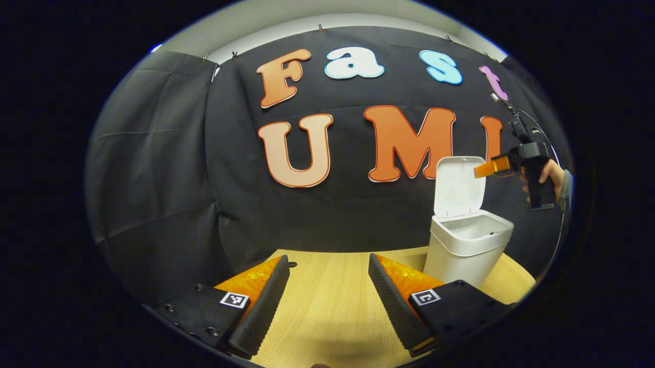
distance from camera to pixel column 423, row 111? 0.400 meters
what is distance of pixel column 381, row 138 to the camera 0.454 meters
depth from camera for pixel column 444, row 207 0.321 meters
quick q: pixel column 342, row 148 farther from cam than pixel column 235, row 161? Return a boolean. false
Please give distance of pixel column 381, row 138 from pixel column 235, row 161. 0.553 meters
